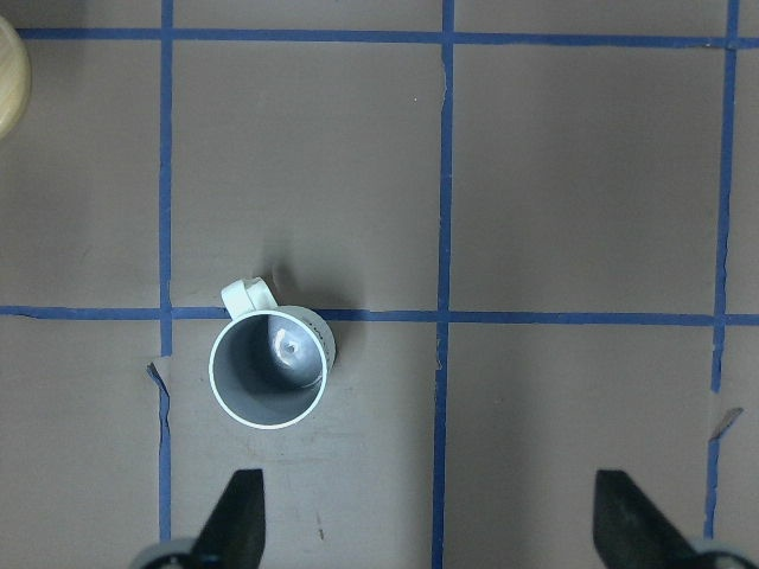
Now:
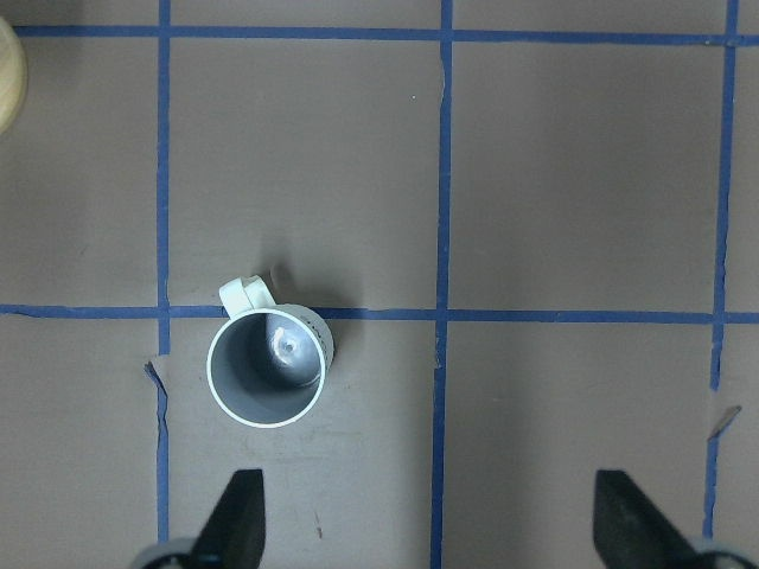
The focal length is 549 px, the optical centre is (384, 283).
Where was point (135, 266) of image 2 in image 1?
[137, 267]
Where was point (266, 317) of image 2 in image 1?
[268, 318]
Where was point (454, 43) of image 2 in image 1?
[455, 45]
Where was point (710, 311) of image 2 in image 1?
[711, 313]
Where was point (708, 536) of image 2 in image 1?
[709, 536]
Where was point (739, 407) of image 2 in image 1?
[740, 408]
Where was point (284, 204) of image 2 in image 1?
[285, 206]
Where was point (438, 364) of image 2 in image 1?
[439, 365]
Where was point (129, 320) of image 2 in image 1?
[131, 321]
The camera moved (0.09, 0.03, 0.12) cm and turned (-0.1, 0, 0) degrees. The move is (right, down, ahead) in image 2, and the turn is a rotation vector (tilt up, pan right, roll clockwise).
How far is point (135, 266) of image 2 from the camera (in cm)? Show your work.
Match in image 1: (137, 267)
Lens distortion: small
Corrected for the turn = (137, 267) rotated by (0.1, 0, 0) degrees = (137, 266)
Disparity in x = 137 - 135 = 2 px, too small to triangulate
Depth by eye ≈ 47.1 cm
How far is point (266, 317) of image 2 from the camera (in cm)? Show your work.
Match in image 1: (268, 318)
Lens distortion: small
Corrected for the turn = (268, 318) rotated by (0.1, 0, 0) degrees = (268, 317)
Disparity in x = 268 - 266 = 2 px, too small to triangulate
Depth by eye ≈ 47.4 cm
